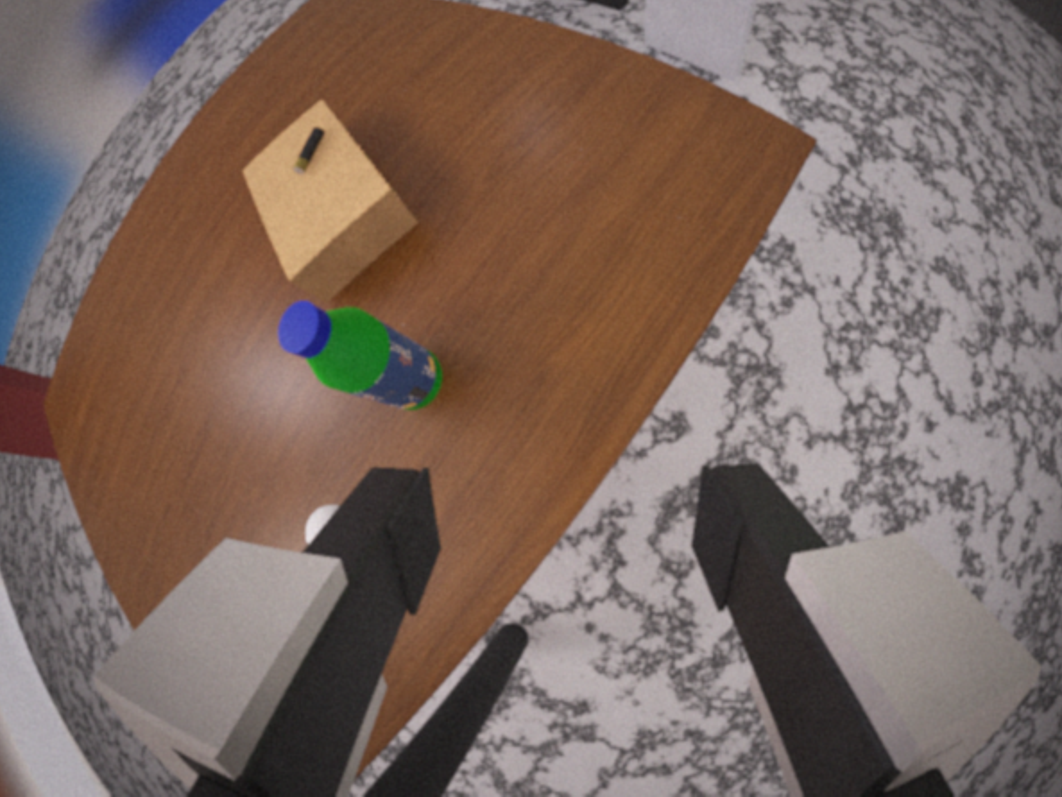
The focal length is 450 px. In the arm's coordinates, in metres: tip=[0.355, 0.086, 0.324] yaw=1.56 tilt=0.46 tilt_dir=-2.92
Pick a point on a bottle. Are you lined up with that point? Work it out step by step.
Bottle: at (360, 355)
Where the gripper would land: (601, 476)
Error right in the picture: about -0.136 m
Error up in the picture: about 0.073 m
Picture right, in the arm's axes = (cos(yaw), sin(yaw)) = (cos(1.56), sin(1.56)) = (0.011, 1.000)
Picture up, in the arm's axes = (-sin(yaw), cos(yaw)) = (-1.000, 0.011)
Move = error right * picture right + error up * picture up = -0.136 * (0.011, 1.000) + 0.073 * (-1.000, 0.011) = (-0.074, -0.135) m
Goal = tip + move = (0.355, 0.086) + (-0.074, -0.135) = (0.281, -0.049) m
Distance to move = sqrt((-0.074)^2 + (-0.135)^2) = 0.154 m
Lined up (within 0.02 m)? 0.154 >= 0.02, so no
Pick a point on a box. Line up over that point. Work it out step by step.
Box: at (325, 205)
Where the gripper would land: (601, 476)
Error right in the picture: about -0.234 m
Error up in the picture: about 0.229 m
Picture right, in the arm's axes = (cos(yaw), sin(yaw)) = (cos(1.56), sin(1.56)) = (0.011, 1.000)
Picture up, in the arm's axes = (-sin(yaw), cos(yaw)) = (-1.000, 0.011)
Move = error right * picture right + error up * picture up = -0.234 * (0.011, 1.000) + 0.229 * (-1.000, 0.011) = (-0.232, -0.231) m
Goal = tip + move = (0.355, 0.086) + (-0.232, -0.231) = (0.123, -0.145) m
Distance to move = sqrt((-0.232)^2 + (-0.231)^2) = 0.327 m
Lined up already (within 0.02 m)? 0.327 >= 0.02, so no
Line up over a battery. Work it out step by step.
Battery: at (308, 151)
Where the gripper would land: (601, 476)
Error right in the picture: about -0.265 m
Error up in the picture: about 0.292 m
Picture right, in the arm's axes = (cos(yaw), sin(yaw)) = (cos(1.56), sin(1.56)) = (0.011, 1.000)
Picture up, in the arm's axes = (-sin(yaw), cos(yaw)) = (-1.000, 0.011)
Move = error right * picture right + error up * picture up = -0.265 * (0.011, 1.000) + 0.292 * (-1.000, 0.011) = (-0.295, -0.262) m
Goal = tip + move = (0.355, 0.086) + (-0.295, -0.262) = (0.060, -0.176) m
Distance to move = sqrt((-0.295)^2 + (-0.262)^2) = 0.395 m
Lined up already (within 0.02 m)? 0.395 >= 0.02, so no
